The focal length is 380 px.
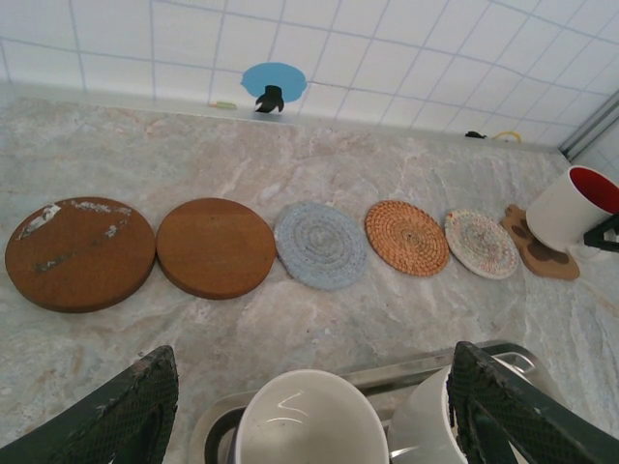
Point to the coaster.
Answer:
[538,248]

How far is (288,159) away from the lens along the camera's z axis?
0.473 metres

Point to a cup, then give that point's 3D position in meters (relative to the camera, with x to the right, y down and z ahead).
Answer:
(578,204), at (0.311, -0.034, 0.432)

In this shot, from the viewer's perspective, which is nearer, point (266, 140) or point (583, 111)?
point (266, 140)

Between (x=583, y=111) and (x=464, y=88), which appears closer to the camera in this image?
(x=464, y=88)

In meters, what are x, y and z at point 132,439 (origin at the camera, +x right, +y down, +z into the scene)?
(-0.038, 0.044, 0.081)

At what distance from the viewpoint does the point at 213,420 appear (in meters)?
0.268

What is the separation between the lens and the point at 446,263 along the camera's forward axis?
0.440 m

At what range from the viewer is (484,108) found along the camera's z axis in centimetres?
64.4

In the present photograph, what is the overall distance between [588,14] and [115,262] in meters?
0.694

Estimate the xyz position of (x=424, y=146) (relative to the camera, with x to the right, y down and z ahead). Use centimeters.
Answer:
(17.9, -13.5, 58.6)

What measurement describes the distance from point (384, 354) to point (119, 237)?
0.848 feet

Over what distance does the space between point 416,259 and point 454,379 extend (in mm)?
346

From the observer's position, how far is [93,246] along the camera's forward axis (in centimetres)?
31.5

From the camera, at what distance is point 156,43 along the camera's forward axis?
44.0 cm

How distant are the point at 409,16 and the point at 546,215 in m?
0.305

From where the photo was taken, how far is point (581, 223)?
1.438ft

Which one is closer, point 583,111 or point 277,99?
point 277,99

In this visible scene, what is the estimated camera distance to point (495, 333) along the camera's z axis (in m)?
0.406
